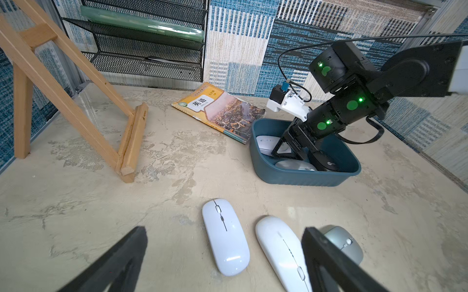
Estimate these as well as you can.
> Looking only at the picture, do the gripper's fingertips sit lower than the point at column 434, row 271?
No
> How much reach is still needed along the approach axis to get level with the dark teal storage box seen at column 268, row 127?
0.338 m
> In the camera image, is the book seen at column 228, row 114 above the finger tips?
Yes
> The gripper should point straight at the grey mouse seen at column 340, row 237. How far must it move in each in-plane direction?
0.196 m right, 0.178 m down
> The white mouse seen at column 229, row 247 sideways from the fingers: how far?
0.005 m right
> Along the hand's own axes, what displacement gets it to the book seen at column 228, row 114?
0.005 m right, 0.070 m down, 0.428 m forward
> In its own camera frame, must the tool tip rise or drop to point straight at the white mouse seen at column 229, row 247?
Down
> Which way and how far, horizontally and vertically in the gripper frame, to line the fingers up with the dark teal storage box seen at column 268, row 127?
0.112 m right, 0.075 m down
